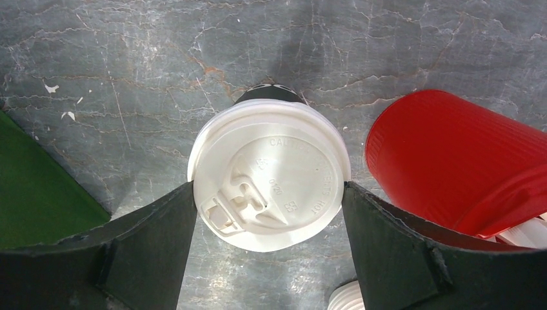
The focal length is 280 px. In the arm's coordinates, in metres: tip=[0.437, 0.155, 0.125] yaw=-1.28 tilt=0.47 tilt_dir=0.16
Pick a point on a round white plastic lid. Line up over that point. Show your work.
Round white plastic lid: at (268, 163)
Where the gripper would land: (269, 187)
Offset right in the picture ≈ 0.000 m
Offset up in the picture ≈ 0.016 m
Picture right, in the arm's axes = (cos(yaw), sin(yaw)) = (cos(-1.28), sin(-1.28)) = (0.287, -0.958)
Picture up, in the arm's axes = (-sin(yaw), cos(yaw)) = (0.958, 0.287)
Move = offset right × picture right + offset up × picture up = 0.000 × (0.287, -0.958) + 0.016 × (0.958, 0.287) = (0.015, 0.005) m
New position = tip + move = (0.437, 0.155) + (0.015, 0.005) = (0.452, 0.160) m
Length of the move = √(0.015² + 0.005²) = 0.016 m
Already lined up (within 0.02 m)? 0.016 < 0.02, so yes
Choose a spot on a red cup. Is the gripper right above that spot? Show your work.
Red cup: at (457, 158)
Where the gripper would land: (269, 187)
Offset right in the picture ≈ 0.114 m
Offset up in the picture ≈ 0.008 m
Picture right, in the arm's axes = (cos(yaw), sin(yaw)) = (cos(-1.28), sin(-1.28)) = (0.287, -0.958)
Picture up, in the arm's axes = (-sin(yaw), cos(yaw)) = (0.958, 0.287)
Move = offset right × picture right + offset up × picture up = 0.114 × (0.287, -0.958) + 0.008 × (0.958, 0.287) = (0.040, -0.107) m
New position = tip + move = (0.437, 0.155) + (0.040, -0.107) = (0.477, 0.048) m
Length of the move = √(0.040² + (-0.107)²) = 0.114 m
Lined up (within 0.02 m)? 0.114 ≥ 0.02, so no
